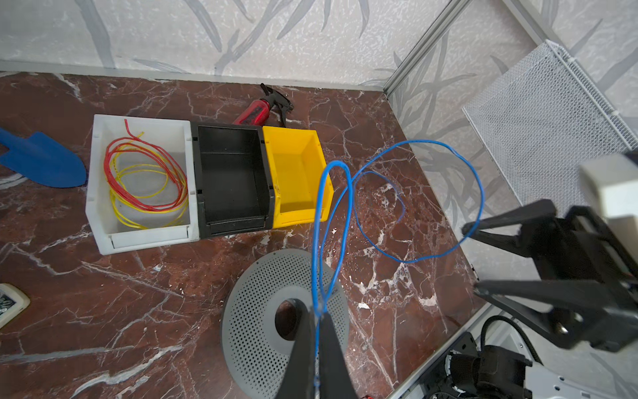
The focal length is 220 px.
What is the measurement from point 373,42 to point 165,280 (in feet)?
2.445

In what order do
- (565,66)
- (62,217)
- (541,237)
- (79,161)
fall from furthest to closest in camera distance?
(565,66) > (79,161) > (62,217) > (541,237)

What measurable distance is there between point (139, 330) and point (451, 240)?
0.744 meters

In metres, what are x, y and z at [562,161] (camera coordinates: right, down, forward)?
(0.562, -0.081, 0.512)

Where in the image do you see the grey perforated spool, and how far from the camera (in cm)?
(263, 331), 32.0 cm

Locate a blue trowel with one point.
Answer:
[42,158]

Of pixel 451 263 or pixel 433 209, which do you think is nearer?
pixel 451 263

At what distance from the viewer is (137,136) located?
1.148 ft

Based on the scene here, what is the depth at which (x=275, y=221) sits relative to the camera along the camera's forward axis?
1.358 feet

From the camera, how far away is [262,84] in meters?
0.532

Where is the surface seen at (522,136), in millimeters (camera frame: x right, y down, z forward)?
(515, -146, 561)

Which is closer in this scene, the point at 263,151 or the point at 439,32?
the point at 263,151

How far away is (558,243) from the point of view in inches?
8.77

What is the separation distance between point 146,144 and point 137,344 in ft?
0.910

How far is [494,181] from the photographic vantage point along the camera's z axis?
643 millimetres

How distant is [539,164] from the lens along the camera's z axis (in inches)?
21.42

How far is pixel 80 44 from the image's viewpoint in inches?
15.84

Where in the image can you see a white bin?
(138, 180)

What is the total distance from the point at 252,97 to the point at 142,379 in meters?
0.528

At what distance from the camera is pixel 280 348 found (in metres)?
0.322
